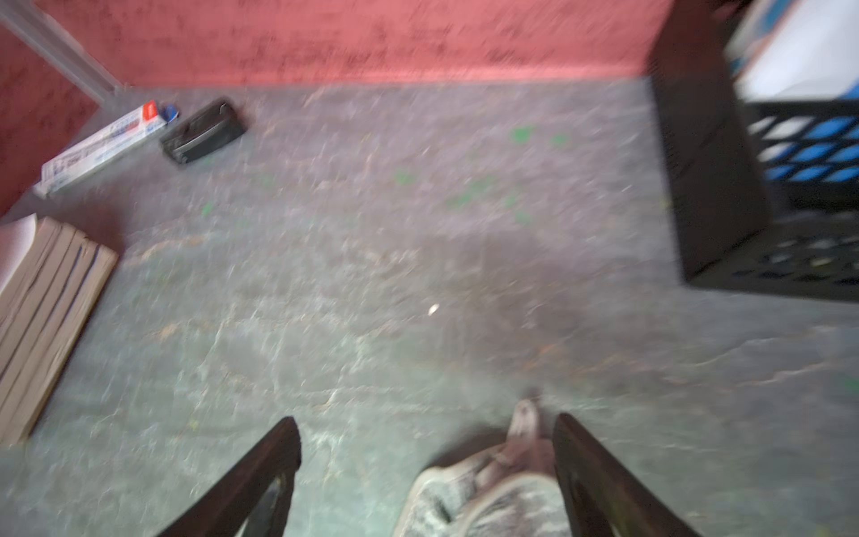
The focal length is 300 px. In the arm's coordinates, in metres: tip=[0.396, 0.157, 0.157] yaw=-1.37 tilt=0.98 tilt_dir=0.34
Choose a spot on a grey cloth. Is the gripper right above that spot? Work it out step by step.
Grey cloth: at (488, 488)
Going straight down, the gripper lands at: (464, 440)
Offset right in the image ≈ 0.016 m
Offset up in the image ≈ -0.024 m
Image right, in the arm's axes = (cos(yaw), sin(yaw)) = (cos(-1.37), sin(-1.37)) = (0.199, -0.980)
Image up, in the arm's axes = (-sin(yaw), cos(yaw)) = (0.980, 0.199)
Move = offset right × image right + offset up × image up = 0.016 × (0.199, -0.980) + (-0.024) × (0.980, 0.199) = (-0.020, -0.020) m
Goal = tip + move = (0.396, 0.157) + (-0.020, -0.020) = (0.376, 0.137) m
Distance to move = √((-0.020)² + (-0.020)²) = 0.028 m
Lined up (within 0.02 m)? 0.028 ≥ 0.02, so no
